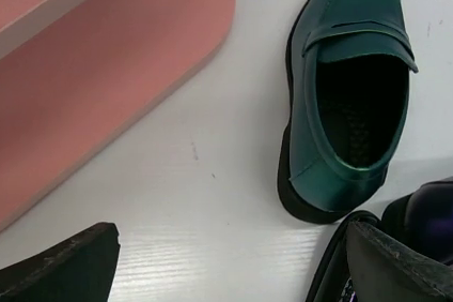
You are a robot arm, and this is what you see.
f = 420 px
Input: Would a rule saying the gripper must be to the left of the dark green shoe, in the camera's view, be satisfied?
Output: yes
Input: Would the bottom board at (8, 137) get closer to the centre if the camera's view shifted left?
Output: yes
